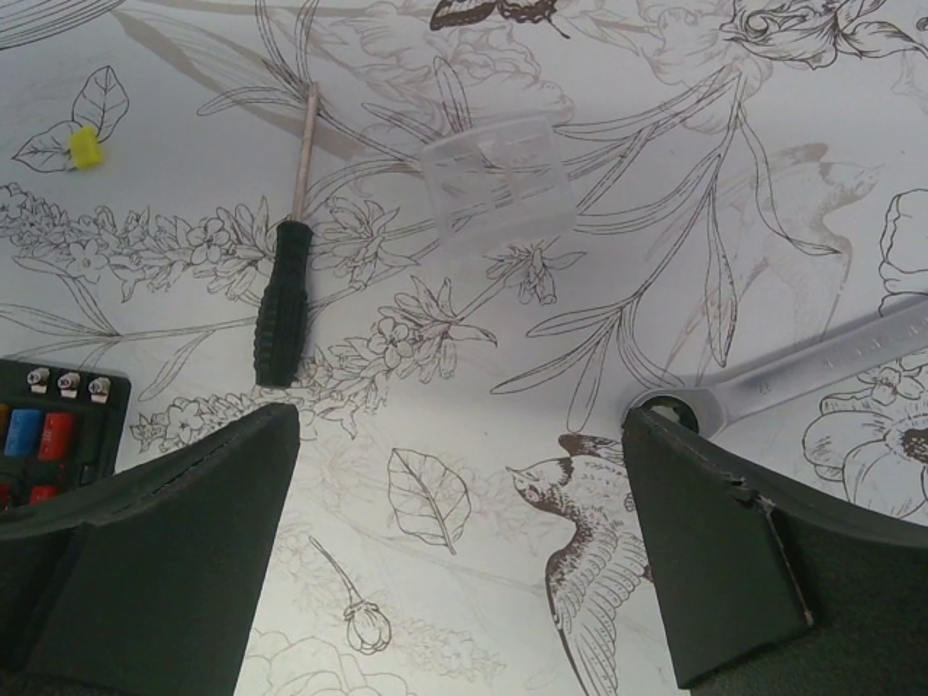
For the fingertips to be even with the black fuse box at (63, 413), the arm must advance 2.1 in.
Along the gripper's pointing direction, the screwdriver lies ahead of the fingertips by 3.6 in.
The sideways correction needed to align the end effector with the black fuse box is 6.7 in to the left.
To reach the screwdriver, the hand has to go left.
